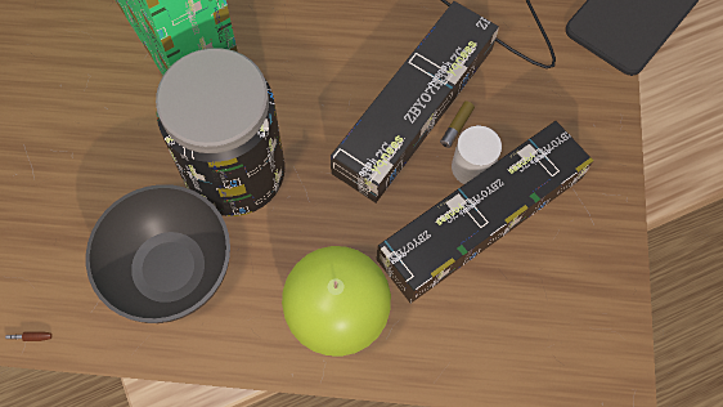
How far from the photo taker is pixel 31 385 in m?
1.54

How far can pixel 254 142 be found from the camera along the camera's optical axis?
0.58m

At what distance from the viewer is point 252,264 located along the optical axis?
0.67 meters

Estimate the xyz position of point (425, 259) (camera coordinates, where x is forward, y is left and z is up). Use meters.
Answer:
(0.635, -0.048, -0.042)

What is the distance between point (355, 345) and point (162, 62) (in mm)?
278

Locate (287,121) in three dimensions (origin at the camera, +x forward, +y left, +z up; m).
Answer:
(0.719, 0.064, 0.071)

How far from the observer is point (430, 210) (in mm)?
650

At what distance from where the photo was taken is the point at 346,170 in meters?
0.67

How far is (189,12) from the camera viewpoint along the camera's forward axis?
0.59 meters

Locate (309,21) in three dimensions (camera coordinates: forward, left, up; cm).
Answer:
(75.7, 4.7, 16.6)

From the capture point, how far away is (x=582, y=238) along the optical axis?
684 millimetres

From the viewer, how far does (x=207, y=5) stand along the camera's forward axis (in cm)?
60.0

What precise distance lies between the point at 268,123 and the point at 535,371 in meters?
0.28

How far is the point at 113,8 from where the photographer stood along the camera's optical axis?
760mm
